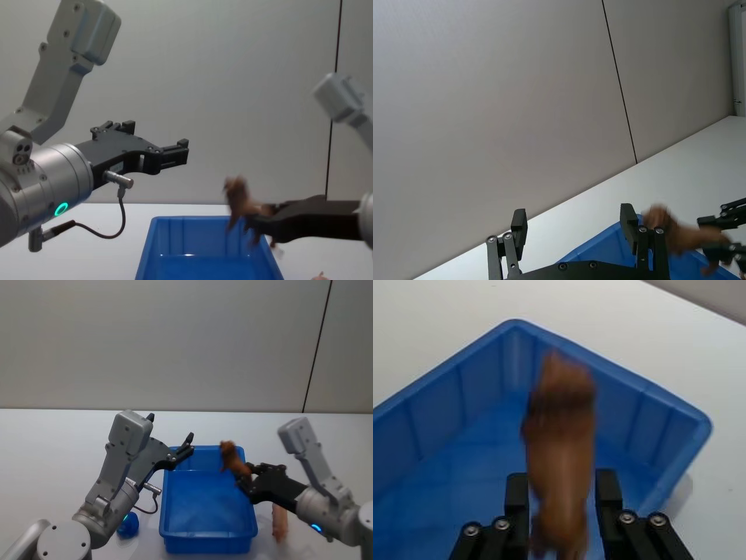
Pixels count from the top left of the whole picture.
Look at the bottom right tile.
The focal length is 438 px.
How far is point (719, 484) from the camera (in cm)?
33.5
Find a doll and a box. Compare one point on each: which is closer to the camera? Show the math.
Doll: pixel (561, 442), depth ~ 16.3 cm
Box: pixel (684, 420), depth ~ 29.5 cm
Depths: 16.3 < 29.5
Closer: doll
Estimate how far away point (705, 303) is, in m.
0.523
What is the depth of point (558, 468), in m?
0.160
